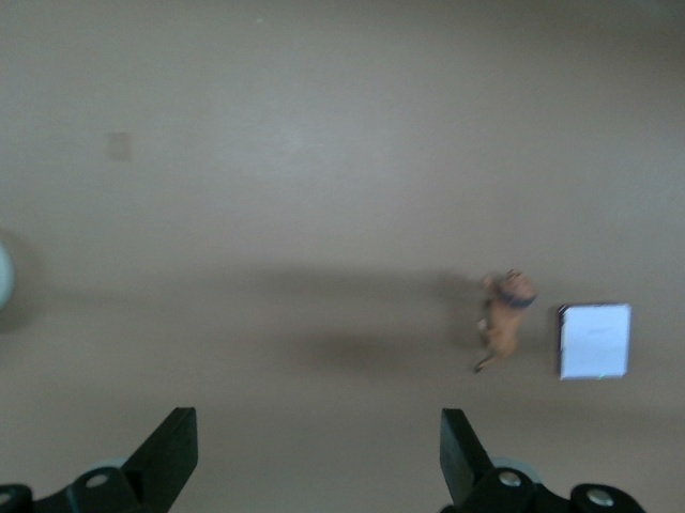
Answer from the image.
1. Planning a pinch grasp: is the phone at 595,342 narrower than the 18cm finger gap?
Yes.
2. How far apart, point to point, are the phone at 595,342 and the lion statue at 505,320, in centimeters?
13.7cm.
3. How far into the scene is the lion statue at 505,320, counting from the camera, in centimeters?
42.4cm.
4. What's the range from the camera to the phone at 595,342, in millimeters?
474mm.
